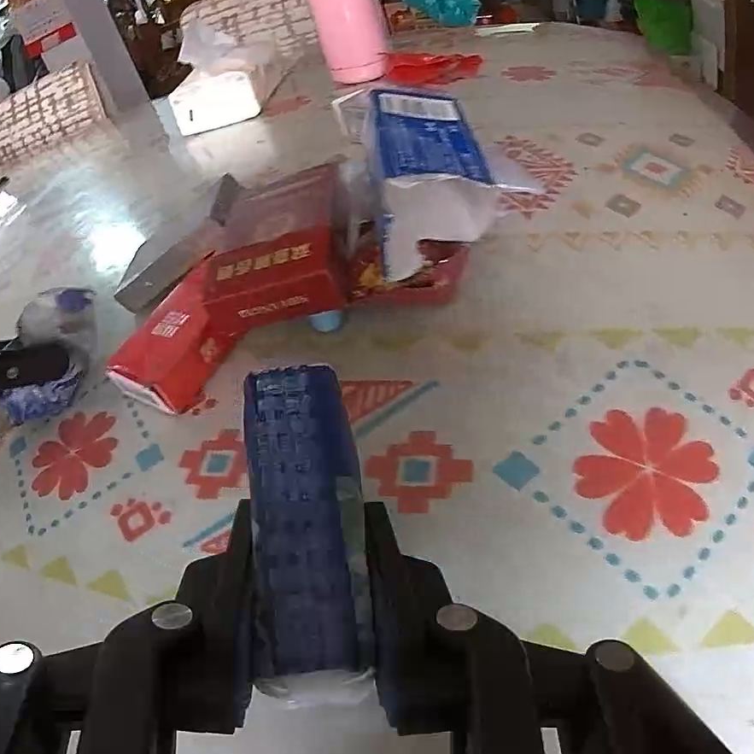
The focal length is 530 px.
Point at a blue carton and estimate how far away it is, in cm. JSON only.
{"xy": [303, 516], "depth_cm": 10.1}
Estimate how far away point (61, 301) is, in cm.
25.1
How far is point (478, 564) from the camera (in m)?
0.151
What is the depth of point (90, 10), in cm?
226.2
